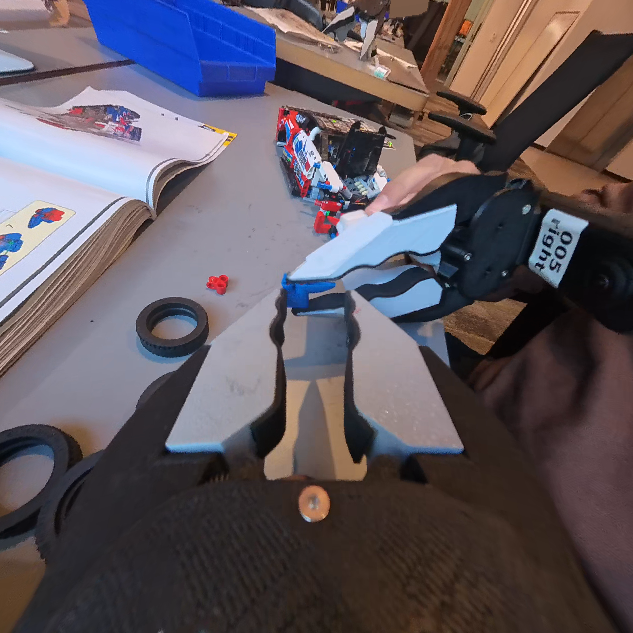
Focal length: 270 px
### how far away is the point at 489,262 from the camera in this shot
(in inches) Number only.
7.0

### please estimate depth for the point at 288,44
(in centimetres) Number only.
60.6

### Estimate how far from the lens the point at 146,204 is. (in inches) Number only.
9.2

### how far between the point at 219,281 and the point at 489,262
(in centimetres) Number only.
19.8

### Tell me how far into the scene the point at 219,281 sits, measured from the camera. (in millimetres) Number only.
218

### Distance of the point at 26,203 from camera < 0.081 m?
no

